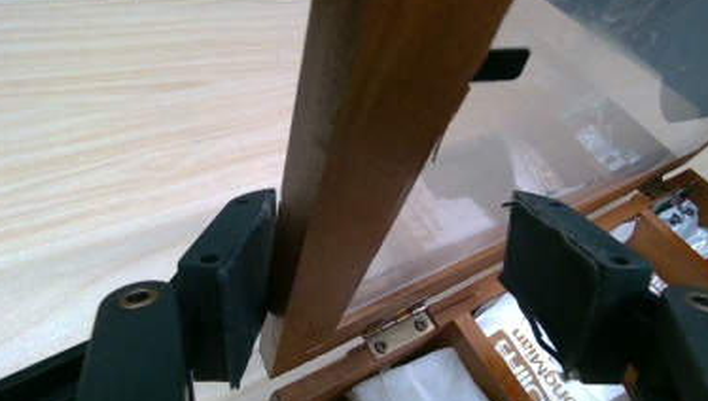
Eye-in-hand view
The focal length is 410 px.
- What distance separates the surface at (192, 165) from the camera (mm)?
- Approximately 217 mm
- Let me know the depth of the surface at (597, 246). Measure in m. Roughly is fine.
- Approximately 0.07 m
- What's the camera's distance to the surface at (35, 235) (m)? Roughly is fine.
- Approximately 0.17 m
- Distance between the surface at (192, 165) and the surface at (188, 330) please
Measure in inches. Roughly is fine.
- Approximately 7 in
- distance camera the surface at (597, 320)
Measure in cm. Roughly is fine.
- Approximately 7 cm
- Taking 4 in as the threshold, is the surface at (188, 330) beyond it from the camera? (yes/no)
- No
